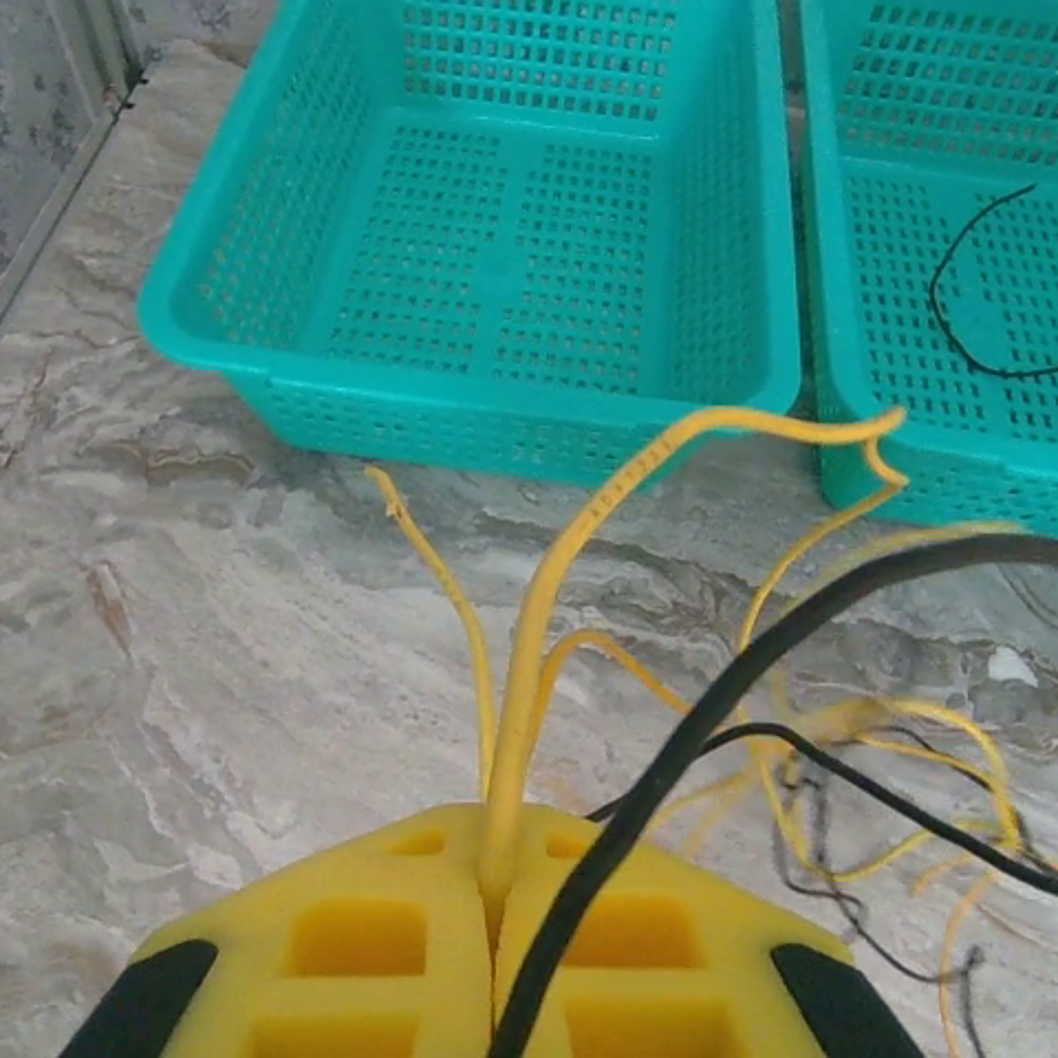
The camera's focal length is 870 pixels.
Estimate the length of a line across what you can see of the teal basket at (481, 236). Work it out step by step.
Real size ≈ 26.6 cm
Opposite edges: (166, 241), (792, 241)
Size in pixels = 792 − 166 = 626 px
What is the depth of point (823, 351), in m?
0.351
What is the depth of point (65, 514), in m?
0.413
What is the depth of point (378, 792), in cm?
35.1
